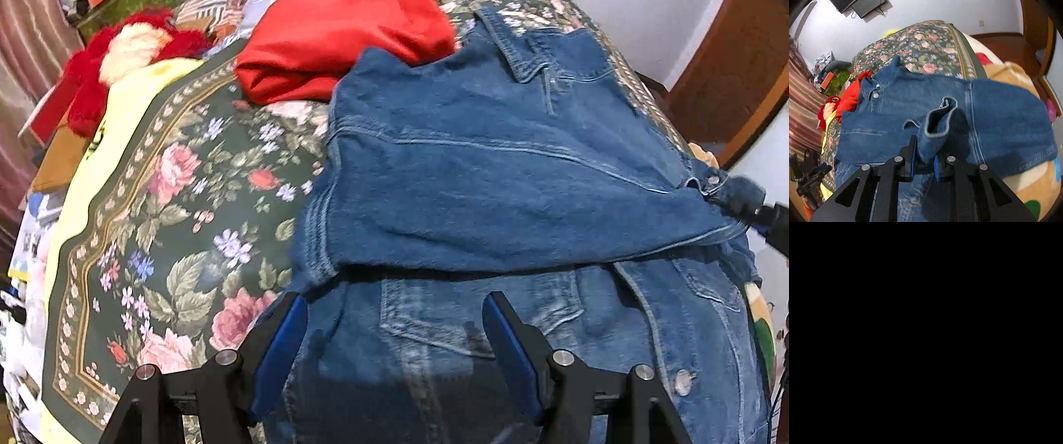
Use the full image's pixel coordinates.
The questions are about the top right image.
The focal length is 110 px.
The camera is separated from the point at x=963, y=29 by 103 centimeters.
Measured from the camera, the closer of the point at x=941, y=26 and the point at x=871, y=119 is the point at x=871, y=119.
The point at x=972, y=30 sits 102 centimeters from the camera.
The point at x=945, y=25 lies at roughly 47 centimeters from the camera.
How much farther the point at x=864, y=67 is than the point at x=843, y=109 from the camera: 14 centimeters.
Taking depth into account, the point at x=941, y=26 and the point at x=871, y=119 are 60 centimeters apart.
